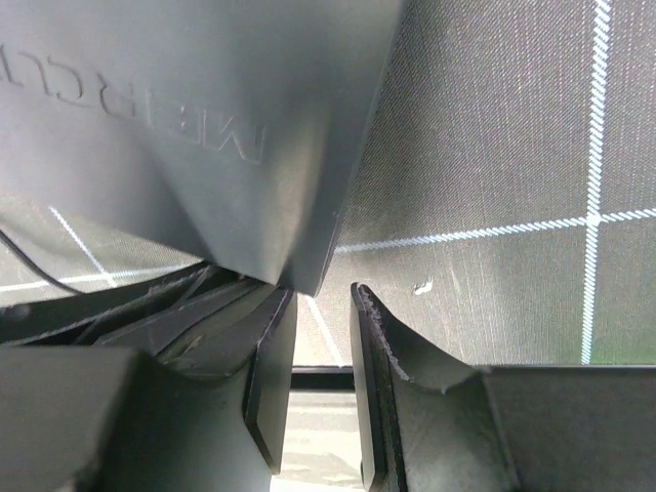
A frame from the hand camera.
**Could you estimate how far pixel x=249, y=239 is from the camera?**
0.12 metres.

**Could you estimate how far pixel x=335, y=227 is from the camera?**
0.11 metres.

**Could you estimate how far pixel x=537, y=359 is from the camera?**
0.16 metres.

**Could you estimate how far pixel x=100, y=74 is from the camera?**
0.10 metres.

**Could you estimate how far pixel x=33, y=263 is from the camera?**
0.21 metres.

**Could you estimate how far pixel x=288, y=82 is from the camera?**
0.09 metres.

